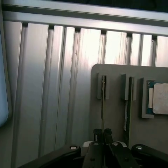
Give me the depth of the spot at (119, 109). In m, please.
0.199 m

Guess how far the spot at (161, 147) is from the lens. In m, please.
0.196 m

From the camera, how far is the spot at (123, 8), in m?
0.210 m

What's the range from the camera to the spot at (105, 7), in m?
0.211 m

Is distance camera to the spot at (72, 109) smaller than 0.3 m? Return a boolean.
true

Say how far the spot at (119, 109) is from the spot at (123, 8). In m, please.
0.156 m

how far away is the spot at (136, 26) from the camera in this shot
In m, please.
0.209 m

Now find how far the spot at (118, 71) is from the spot at (72, 109). In m, please.
0.089 m

